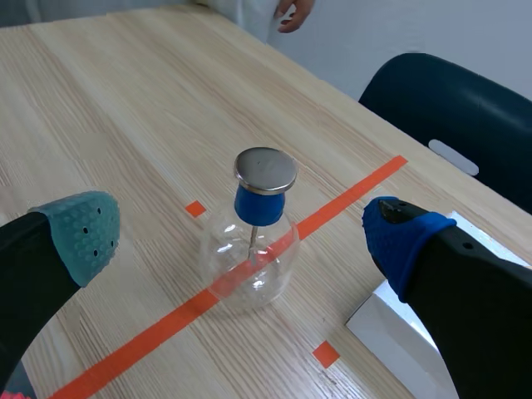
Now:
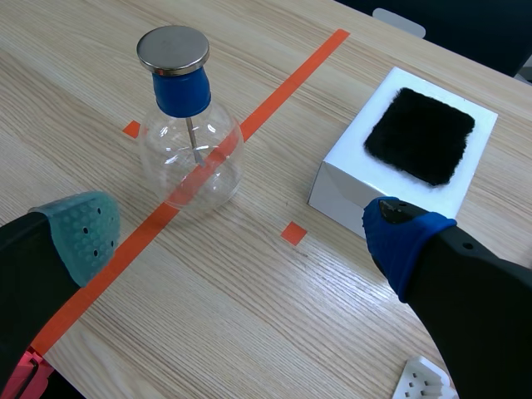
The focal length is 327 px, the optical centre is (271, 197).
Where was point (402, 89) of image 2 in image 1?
hidden
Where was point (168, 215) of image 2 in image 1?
[207, 303]
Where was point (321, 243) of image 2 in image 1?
[352, 373]
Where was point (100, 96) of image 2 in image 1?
[174, 171]
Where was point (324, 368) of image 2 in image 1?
out of view
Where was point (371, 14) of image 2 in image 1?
[427, 145]
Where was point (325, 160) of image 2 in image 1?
[375, 291]
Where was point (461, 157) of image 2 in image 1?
hidden
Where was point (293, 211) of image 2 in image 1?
[329, 329]
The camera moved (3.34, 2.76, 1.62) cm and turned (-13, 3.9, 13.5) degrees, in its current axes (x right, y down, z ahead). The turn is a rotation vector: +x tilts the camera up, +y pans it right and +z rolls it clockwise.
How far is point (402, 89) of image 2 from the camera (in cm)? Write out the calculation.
Same point in image 1: hidden, so can't triangulate
Estimated depth ≈ 31.6 cm
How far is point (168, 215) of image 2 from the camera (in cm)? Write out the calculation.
Same point in image 1: (207, 303)
Lens distortion: small
Without the rotation = (207, 303) rotated by (13, -3.9, -13.5) degrees = (205, 241)
Disparity in x = 205 - 168 = 37 px
Pixels from centre = 205 - 271 = -66 px
Depth = (focal length × move right - pixels from centre × move ahead) / disparity = (327 × 3.34 - (-66) × 1.62) / 37 = (1092.18 - (-106.92)) / 37 = 1199.1 / 37 = 32.4 cm
